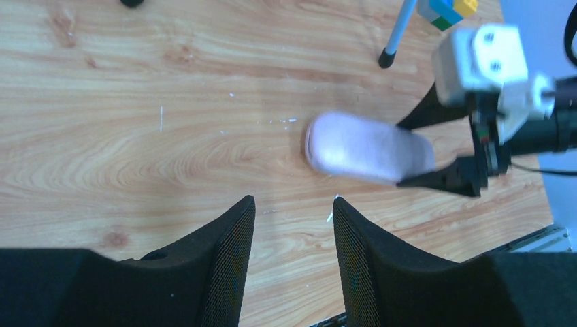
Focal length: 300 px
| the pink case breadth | 65 millimeters |
